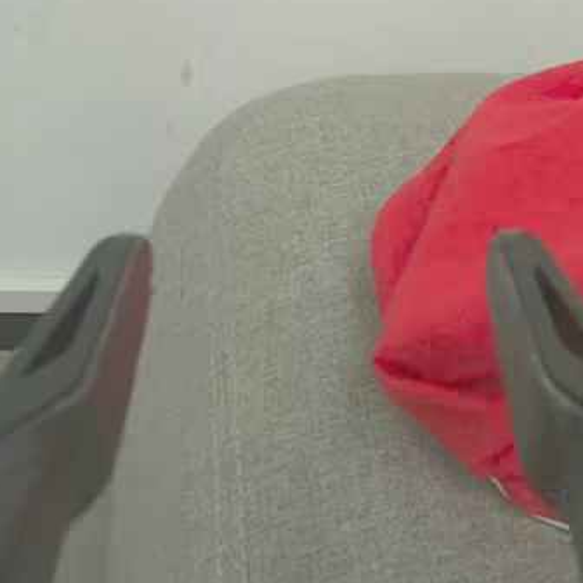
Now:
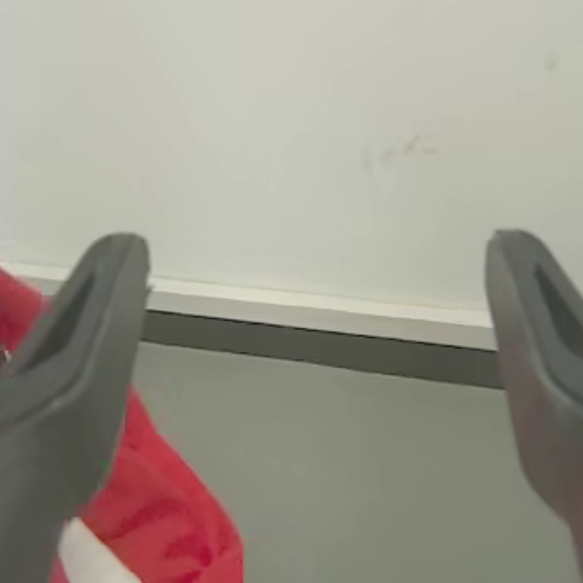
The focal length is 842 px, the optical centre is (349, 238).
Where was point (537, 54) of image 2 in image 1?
[6, 16]
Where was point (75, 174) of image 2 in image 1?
out of view
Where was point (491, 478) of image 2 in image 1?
hidden
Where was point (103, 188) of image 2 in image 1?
out of view
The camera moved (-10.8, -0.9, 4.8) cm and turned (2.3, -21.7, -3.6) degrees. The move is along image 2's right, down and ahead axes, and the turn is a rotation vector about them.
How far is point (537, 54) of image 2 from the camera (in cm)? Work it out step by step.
Same point in image 1: (6, 16)
Lens distortion: small
Without the rotation = (6, 16) rotated by (-2.3, 21.7, 3.6) degrees = (356, 57)
Shift in x = 356 − 537 = -181 px
Pixels from centre = 356 − 349 = 7 px
Depth = (focal length × move right − pixels from centre × move ahead) / shift = (842 × (-10.8) − 7 × 4.8) / (-181) = (-9093.6 − 33.6) / (-181) = -9127.2 / (-181) = 50.4 cm
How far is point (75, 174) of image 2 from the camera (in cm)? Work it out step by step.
Same point in image 1: out of view, so can't triangulate
Depth by eye ≈ 64.4 cm
